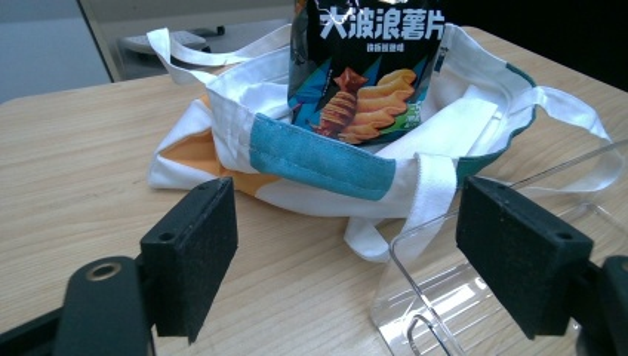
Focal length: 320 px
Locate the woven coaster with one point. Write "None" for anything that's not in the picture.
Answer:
None
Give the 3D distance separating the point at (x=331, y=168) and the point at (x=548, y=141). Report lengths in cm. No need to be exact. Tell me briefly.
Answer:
About 33 centimetres apart.
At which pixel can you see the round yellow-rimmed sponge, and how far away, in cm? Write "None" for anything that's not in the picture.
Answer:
None
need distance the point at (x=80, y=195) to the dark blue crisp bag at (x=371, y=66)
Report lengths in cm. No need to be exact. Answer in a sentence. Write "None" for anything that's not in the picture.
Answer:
That's roughly 28 centimetres.
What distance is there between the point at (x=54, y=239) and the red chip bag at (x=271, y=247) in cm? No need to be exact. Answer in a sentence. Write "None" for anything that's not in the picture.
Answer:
None
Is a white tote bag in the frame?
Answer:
yes
